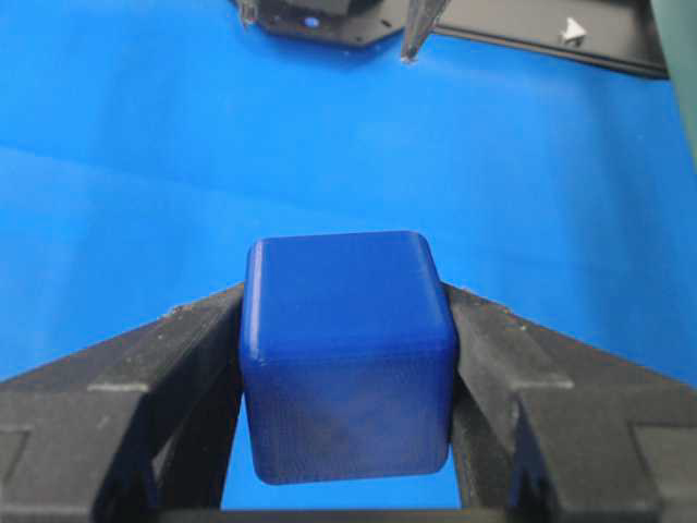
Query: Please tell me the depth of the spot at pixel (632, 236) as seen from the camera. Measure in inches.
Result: 23.0
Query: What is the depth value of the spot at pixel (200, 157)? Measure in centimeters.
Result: 53.5
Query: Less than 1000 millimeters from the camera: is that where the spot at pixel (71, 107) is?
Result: Yes
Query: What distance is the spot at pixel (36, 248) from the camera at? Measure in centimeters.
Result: 46.2
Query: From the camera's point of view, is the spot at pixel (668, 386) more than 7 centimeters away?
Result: Yes
